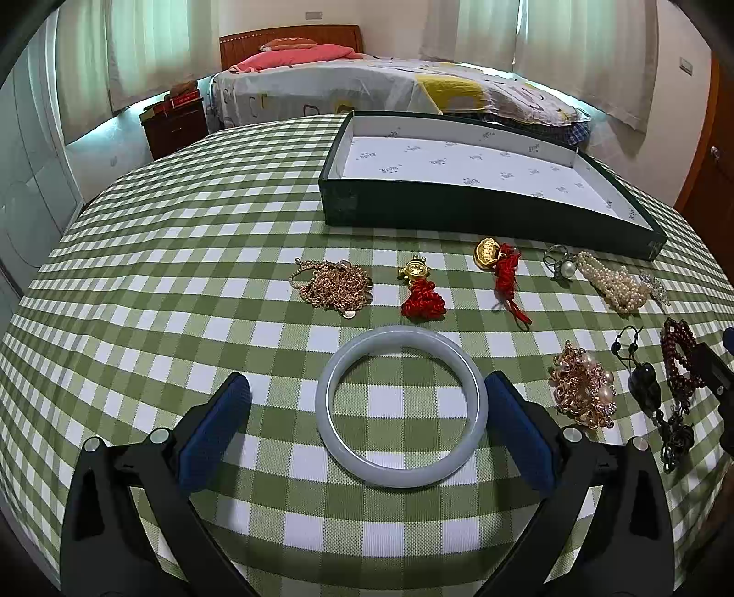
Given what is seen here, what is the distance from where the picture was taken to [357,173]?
0.784ft

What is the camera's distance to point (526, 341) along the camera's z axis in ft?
0.418

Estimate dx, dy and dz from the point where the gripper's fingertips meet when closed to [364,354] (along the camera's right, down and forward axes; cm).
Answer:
(-0.1, -0.9, -0.9)

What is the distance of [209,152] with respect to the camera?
32.3 cm

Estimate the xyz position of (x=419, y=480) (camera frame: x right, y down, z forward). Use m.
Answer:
(0.018, 0.066, 0.085)

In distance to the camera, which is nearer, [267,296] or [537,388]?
[537,388]

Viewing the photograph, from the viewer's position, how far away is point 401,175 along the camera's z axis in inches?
9.31

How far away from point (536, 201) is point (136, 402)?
0.860 feet

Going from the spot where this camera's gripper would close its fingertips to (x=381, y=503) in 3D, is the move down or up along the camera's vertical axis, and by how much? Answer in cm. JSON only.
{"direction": "down", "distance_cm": 4.0}

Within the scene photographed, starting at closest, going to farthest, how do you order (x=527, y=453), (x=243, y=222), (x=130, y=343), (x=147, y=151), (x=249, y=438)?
(x=527, y=453) < (x=249, y=438) < (x=130, y=343) < (x=243, y=222) < (x=147, y=151)

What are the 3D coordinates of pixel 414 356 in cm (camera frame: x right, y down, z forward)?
(2.1, 2.7, 12.4)

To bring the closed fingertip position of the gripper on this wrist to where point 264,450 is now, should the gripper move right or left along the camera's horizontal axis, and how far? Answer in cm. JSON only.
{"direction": "left", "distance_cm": 4.0}

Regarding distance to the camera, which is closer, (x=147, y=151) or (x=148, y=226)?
(x=148, y=226)

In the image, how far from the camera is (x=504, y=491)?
0.082 metres

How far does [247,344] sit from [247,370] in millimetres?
15

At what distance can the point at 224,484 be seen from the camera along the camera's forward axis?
82 mm

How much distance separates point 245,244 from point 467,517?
0.194 metres

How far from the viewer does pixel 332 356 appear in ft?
0.386

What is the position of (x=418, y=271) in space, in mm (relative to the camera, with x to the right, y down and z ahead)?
(28, -14, 152)

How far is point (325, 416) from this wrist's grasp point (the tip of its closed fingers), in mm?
36

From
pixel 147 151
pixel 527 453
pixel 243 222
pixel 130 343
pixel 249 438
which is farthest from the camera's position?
pixel 147 151

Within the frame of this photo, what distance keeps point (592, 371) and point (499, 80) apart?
1446mm

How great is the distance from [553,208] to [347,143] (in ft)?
0.677

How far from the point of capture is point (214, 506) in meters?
0.075

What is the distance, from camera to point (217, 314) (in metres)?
0.138

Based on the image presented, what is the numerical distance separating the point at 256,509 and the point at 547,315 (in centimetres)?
17.1
